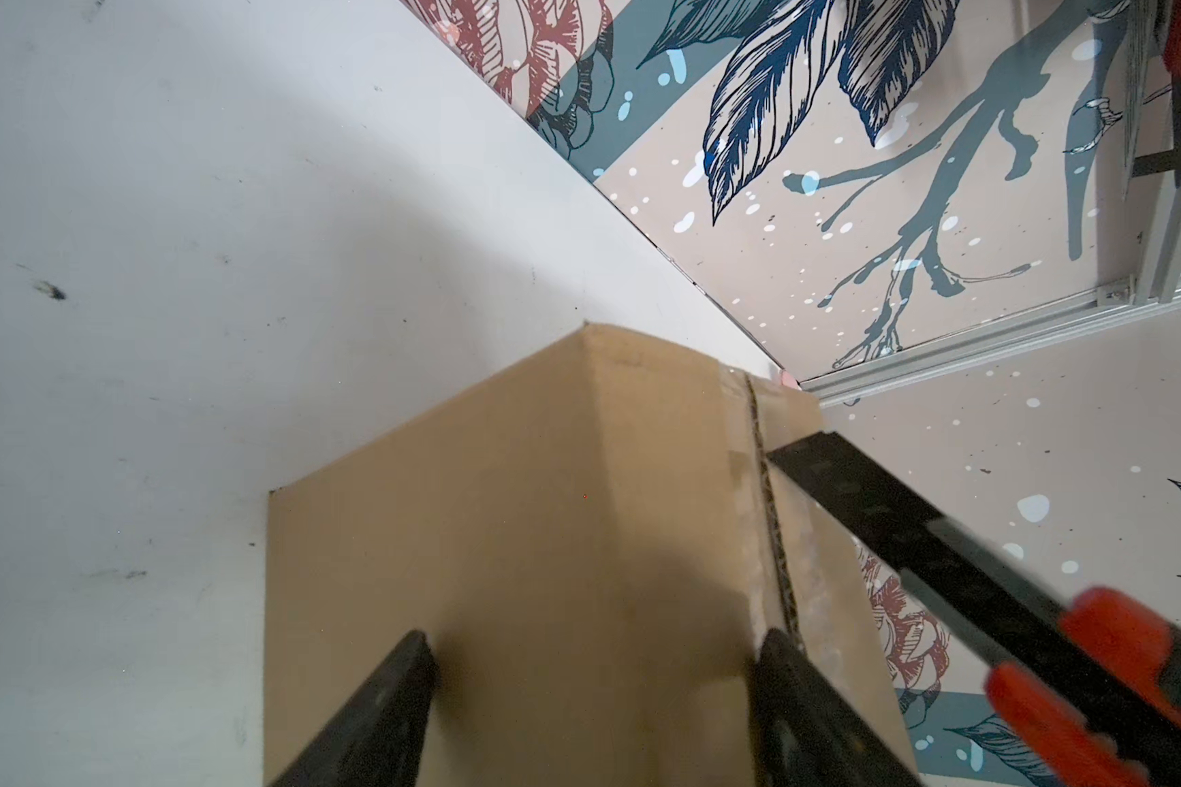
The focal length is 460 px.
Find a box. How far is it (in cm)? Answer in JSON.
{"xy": [554, 524], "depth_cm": 7.7}
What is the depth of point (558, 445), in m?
0.078
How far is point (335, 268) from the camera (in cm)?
21.9
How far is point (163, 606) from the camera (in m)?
0.145
